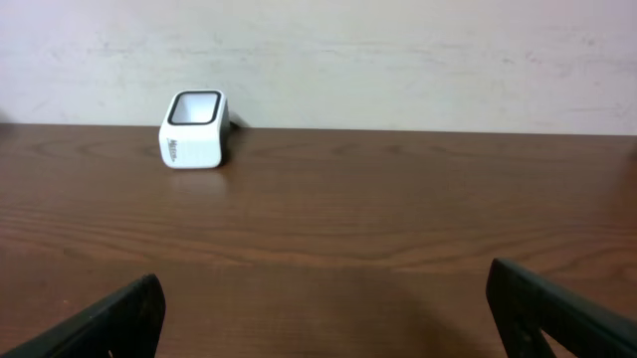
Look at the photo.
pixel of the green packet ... No green packet visible.
the surface at [147, 35] distance from viewpoint ... 53.8cm.
measured depth of the pale wall located at [398, 60] ... 53.7cm.
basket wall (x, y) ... No basket wall in view.
measured depth of the surface at [367, 18] ... 50.7cm.
